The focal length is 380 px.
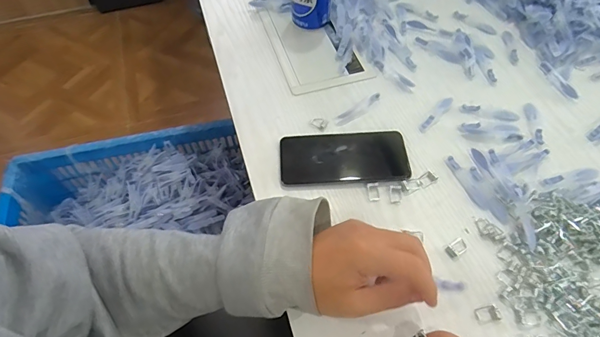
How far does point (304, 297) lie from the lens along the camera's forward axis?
353 mm

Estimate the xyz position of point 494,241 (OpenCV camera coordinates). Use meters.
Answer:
(0.218, 0.082, 0.424)

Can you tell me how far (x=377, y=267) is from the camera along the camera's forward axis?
328 mm

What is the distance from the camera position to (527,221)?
1.414 ft

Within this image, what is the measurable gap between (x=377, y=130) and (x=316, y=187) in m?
0.12

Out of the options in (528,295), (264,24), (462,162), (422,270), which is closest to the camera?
(422,270)

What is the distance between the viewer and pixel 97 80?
4.984 feet

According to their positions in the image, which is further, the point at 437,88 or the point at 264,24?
the point at 264,24

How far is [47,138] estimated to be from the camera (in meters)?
1.37

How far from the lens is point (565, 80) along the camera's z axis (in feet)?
1.83

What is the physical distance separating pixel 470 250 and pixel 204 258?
0.943 feet

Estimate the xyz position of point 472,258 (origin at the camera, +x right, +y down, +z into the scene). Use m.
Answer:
(0.189, 0.099, 0.414)

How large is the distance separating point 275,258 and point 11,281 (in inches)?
8.56

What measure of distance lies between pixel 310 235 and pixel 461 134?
0.28 m

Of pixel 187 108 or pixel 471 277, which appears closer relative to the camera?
pixel 471 277

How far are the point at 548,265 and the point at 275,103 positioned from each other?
38.5 cm

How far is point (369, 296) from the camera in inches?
13.19

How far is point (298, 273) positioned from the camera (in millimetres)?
350

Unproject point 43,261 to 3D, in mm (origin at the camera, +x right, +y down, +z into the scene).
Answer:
(-215, 78, 318)

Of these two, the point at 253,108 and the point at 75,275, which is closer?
the point at 75,275

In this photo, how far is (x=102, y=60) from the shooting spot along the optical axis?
1593 millimetres

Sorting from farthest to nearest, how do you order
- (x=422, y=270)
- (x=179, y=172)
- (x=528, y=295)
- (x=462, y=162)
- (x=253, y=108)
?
(x=179, y=172) → (x=253, y=108) → (x=462, y=162) → (x=528, y=295) → (x=422, y=270)

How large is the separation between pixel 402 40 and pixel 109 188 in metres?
0.76
